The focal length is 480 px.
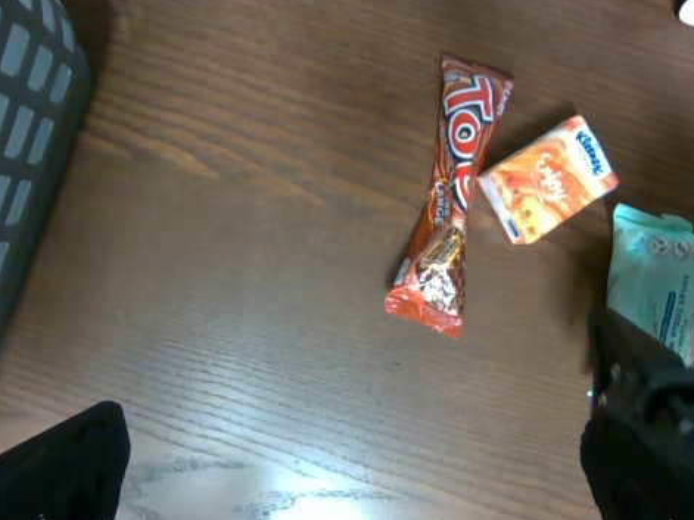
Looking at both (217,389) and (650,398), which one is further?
(217,389)

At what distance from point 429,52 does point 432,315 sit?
177mm

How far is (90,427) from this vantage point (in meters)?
0.089

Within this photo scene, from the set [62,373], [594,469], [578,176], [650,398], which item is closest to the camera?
[594,469]

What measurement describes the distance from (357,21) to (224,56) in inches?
3.62

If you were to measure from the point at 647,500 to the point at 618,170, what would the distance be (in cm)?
30.5

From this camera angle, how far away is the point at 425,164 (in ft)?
1.061

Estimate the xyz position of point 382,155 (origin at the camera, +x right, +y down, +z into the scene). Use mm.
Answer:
(24, -70, 322)

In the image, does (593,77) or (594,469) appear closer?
(594,469)

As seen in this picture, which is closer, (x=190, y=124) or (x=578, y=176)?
(x=578, y=176)

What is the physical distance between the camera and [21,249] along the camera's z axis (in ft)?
0.976

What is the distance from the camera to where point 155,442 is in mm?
321

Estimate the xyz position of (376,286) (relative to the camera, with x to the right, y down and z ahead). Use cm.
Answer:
(2.0, 1.8, 32.3)

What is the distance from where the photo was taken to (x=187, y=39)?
31.8 cm

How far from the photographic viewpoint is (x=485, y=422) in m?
0.327

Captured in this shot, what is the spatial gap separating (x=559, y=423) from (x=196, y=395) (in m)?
0.249

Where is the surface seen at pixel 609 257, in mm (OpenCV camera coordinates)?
(182, -2, 328)

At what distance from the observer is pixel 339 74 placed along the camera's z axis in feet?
1.053

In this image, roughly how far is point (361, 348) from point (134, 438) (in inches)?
6.44

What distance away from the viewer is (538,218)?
297 mm

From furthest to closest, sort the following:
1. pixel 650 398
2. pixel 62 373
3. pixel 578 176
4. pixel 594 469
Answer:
pixel 62 373, pixel 578 176, pixel 650 398, pixel 594 469

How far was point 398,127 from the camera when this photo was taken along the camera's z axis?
32.2cm

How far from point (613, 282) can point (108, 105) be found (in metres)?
0.349
